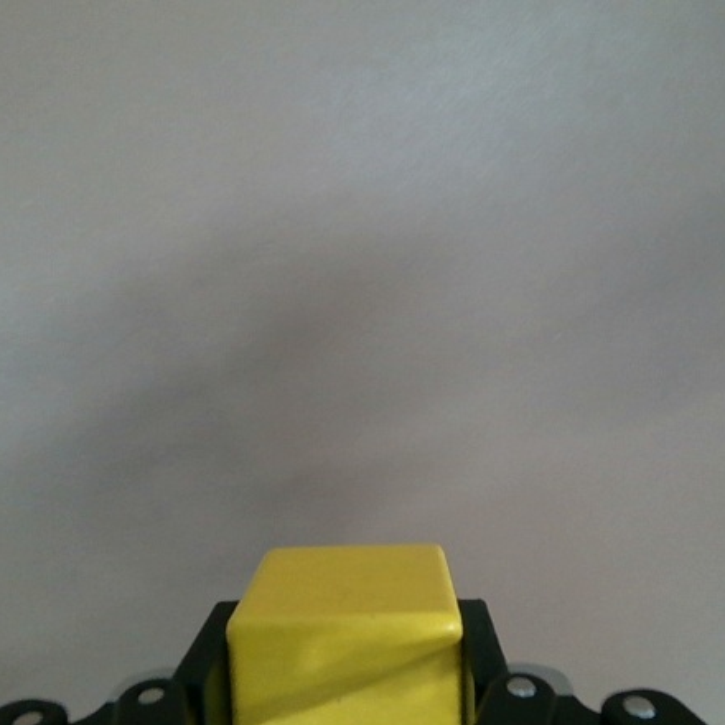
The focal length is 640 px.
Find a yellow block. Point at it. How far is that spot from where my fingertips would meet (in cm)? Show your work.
Where the fingertips would meet: pixel (350, 630), depth ≈ 16.4 cm
Yellow block: pixel (343, 633), depth ≈ 12.7 cm
Ahead = object depth − fingertip depth = 12.7 − 16.4 = -3.7 cm
Right of the fingertips ≈ 0.1 cm
Down from the fingertips ≈ -1.3 cm
Distance = √(ahead² + right² + down²) = √((-3.7)² + 0.1² + (-1.3)²) = 3.9 cm
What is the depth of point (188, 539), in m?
0.326
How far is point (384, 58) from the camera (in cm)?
26.0
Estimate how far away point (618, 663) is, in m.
0.363
